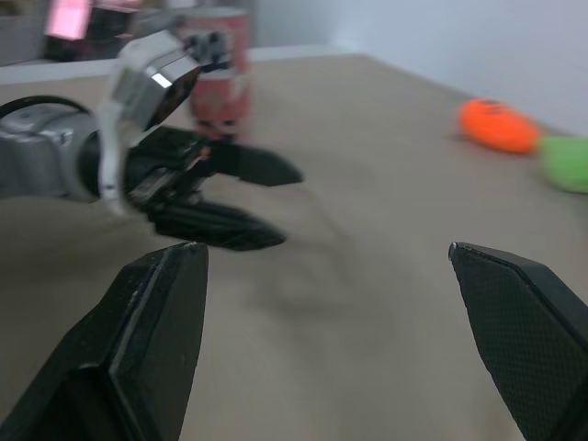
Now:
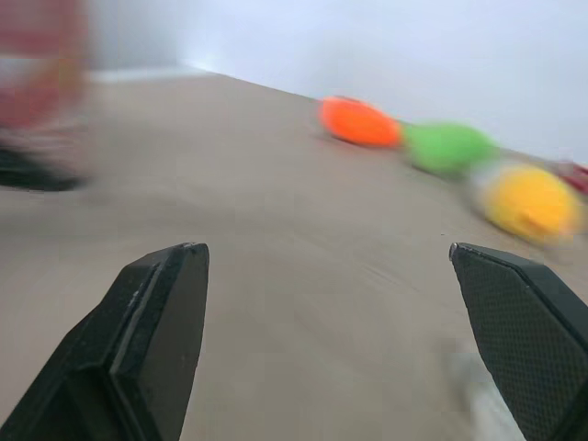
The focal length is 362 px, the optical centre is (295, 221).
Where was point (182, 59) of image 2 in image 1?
[332, 39]
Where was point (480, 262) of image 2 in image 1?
on the gripper
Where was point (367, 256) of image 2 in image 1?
hidden
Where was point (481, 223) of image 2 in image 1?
out of view
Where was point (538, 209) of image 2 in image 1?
out of view
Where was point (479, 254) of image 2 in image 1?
on the gripper
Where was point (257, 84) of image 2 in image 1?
[400, 69]
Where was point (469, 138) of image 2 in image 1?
out of view
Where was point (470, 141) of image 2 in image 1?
out of view
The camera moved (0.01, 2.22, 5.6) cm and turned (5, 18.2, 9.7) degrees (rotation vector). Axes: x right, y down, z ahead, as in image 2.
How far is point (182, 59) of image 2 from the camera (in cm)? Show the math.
Match in image 1: (332, 39)
Lens distortion: small
With the camera's turn undone = (332, 39) rotated by (-5, -18.2, -9.7) degrees = (188, 78)
Parallax in y = 78 - 59 = 19 px
Pixels from centre = 78 - 221 = -143 px
Depth = (focal length * move down - pixels from centre * move ahead) / parallax = (362 * 2.22 - (-143) * 5.6) / 19 = (803.64 - (-800.8)) / 19 = 1604.44 / 19 = 84.4 cm
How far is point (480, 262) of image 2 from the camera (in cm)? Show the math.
Match in image 1: it moves with the camera, so can't triangulate
Depth by eye ~ 8.7 cm
